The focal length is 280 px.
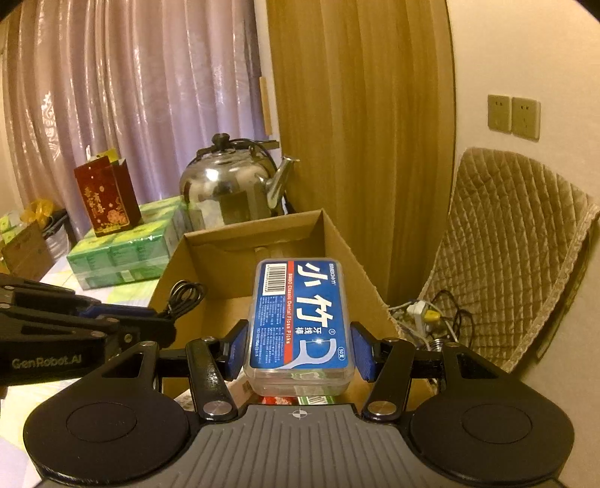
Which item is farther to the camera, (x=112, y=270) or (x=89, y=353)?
(x=112, y=270)

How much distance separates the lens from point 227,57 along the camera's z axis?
1.139 metres

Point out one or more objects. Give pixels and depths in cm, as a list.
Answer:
- floss pick case (297,319): 13.5 cm

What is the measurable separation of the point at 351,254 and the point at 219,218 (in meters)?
0.354

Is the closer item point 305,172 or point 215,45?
point 305,172

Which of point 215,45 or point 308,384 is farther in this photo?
point 215,45

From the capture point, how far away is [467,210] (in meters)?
0.611

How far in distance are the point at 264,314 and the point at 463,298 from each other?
687 mm

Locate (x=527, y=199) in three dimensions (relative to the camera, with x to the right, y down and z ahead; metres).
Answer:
(0.459, -0.120, 0.413)

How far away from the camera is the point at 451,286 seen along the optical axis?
0.705 meters

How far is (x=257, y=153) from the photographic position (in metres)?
0.542

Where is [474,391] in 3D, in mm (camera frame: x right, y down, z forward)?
(45, 33, 55)

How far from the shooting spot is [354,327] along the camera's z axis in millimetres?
127

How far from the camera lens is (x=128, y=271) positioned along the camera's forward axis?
1.691ft

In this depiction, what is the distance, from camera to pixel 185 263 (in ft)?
1.254

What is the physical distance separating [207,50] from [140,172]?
0.770m

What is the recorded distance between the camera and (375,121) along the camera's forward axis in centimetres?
63.7

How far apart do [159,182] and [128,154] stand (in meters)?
0.259
